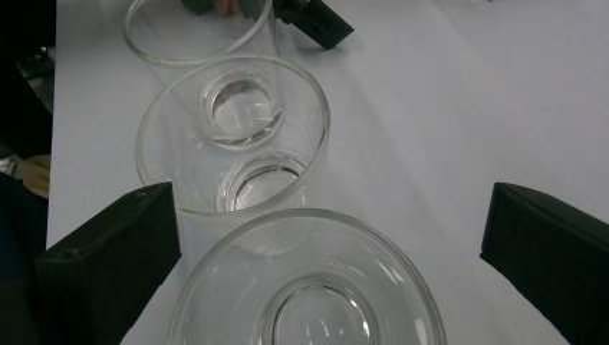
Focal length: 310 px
What's the straight distance from point column 69, row 63 over to point column 72, row 65 in centimeters? ~0.4 cm
From the camera, how far is point column 424, row 214 in centimeters? ~17.8 cm
What's the z-distance of point column 72, row 65 from the camera in centimeters? ~27.8 cm
In this image, which is closer: point column 365, row 66 or point column 405, row 148? Point column 405, row 148
